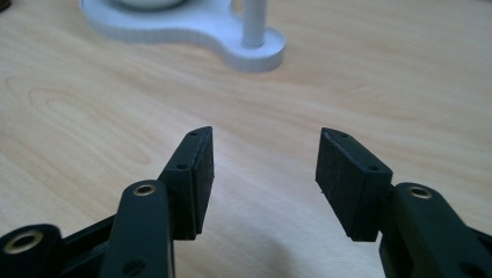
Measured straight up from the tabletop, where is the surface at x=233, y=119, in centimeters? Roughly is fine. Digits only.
0

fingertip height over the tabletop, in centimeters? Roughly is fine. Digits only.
4

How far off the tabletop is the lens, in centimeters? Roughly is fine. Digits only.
13

